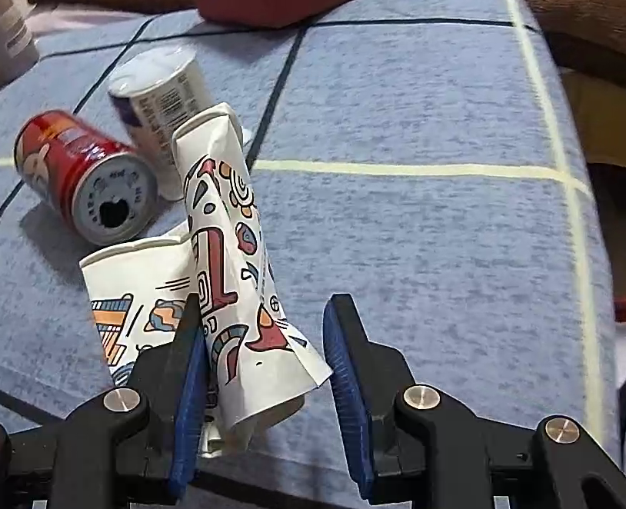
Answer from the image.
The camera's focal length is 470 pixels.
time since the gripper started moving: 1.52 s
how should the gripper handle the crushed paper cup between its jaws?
close the jaws gently so the soft paper doesn't get squashed any further.
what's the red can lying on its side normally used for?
holding a drink
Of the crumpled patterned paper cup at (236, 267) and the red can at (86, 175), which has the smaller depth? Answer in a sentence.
The nearer to the camera, of the crumpled patterned paper cup at (236, 267) and the red can at (86, 175), is the crumpled patterned paper cup.
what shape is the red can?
a cylinder
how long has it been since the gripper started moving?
1.52 s
